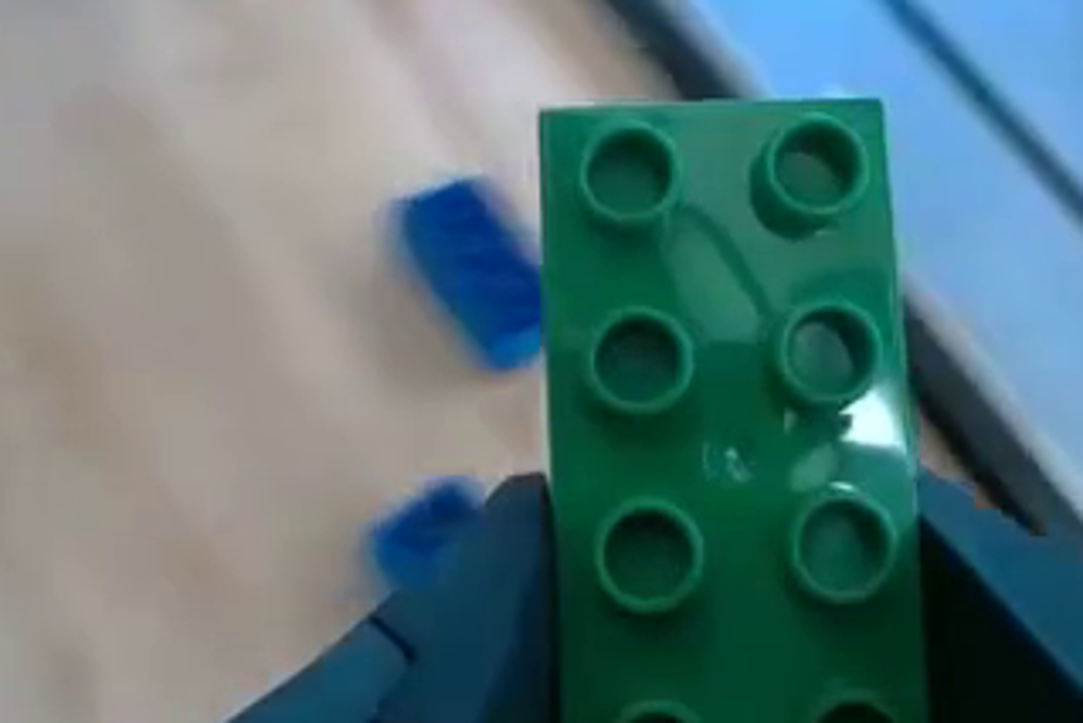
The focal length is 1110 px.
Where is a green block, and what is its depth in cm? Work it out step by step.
Position in the image: (735, 446)
Opposite edges: (550, 476), (913, 461)
Span in the image = √((913 - 550)² + (476 - 461)²) = 363 px
Actual span ≈ 3.1 cm
Distance = focal length · actual span / span in the image = 1110 · 3.1 / 363 = 9.5 cm
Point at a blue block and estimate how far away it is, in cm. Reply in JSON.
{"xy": [470, 252], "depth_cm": 36.6}
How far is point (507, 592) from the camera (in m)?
0.080
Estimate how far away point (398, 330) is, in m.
0.365
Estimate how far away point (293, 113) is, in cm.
40.1
